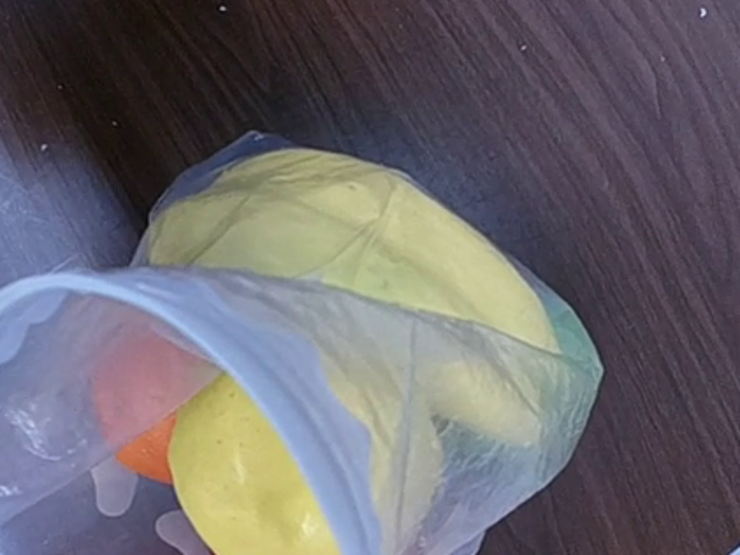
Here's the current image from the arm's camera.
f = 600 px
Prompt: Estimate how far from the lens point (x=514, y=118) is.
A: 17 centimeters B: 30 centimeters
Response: B

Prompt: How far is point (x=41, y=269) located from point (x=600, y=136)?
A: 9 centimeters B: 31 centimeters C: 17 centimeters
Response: B

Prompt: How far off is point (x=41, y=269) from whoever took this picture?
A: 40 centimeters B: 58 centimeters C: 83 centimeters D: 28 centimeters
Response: D

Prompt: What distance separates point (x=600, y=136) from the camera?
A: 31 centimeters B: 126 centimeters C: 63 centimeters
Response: A

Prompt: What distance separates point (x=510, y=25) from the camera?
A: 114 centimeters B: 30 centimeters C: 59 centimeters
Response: B

